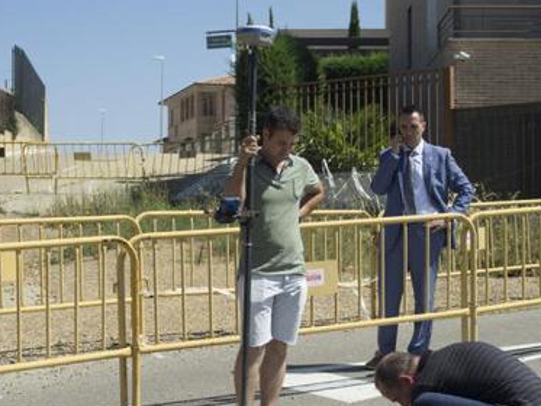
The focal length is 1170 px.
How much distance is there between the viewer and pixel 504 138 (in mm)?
22764

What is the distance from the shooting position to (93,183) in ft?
85.1

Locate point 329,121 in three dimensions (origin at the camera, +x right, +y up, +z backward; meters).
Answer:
(1.21, 1.66, -23.80)

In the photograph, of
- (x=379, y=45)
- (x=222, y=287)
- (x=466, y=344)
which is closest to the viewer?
(x=466, y=344)

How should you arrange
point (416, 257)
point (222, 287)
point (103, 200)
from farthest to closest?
point (103, 200) → point (222, 287) → point (416, 257)

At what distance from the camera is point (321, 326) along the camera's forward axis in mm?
7850

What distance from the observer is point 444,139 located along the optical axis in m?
23.6

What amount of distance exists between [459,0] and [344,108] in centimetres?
486

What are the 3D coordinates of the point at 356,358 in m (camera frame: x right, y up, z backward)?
(0.70, -1.28, -9.56)

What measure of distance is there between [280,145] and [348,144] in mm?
16442

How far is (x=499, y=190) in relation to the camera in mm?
22758

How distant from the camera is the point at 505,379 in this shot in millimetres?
5261

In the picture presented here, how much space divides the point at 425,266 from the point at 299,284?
87.3 inches

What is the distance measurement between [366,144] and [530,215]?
12.1 meters

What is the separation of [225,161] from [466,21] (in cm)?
640

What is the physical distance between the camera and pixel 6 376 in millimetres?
8967

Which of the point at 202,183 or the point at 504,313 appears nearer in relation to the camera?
the point at 504,313

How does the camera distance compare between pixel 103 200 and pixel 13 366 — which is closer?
pixel 13 366

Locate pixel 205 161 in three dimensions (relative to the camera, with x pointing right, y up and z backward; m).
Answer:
(-1.61, 1.02, -28.71)

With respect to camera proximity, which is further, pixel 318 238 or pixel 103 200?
pixel 103 200

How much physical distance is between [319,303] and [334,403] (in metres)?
4.72

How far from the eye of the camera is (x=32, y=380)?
28.9 ft

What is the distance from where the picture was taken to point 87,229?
16085 millimetres
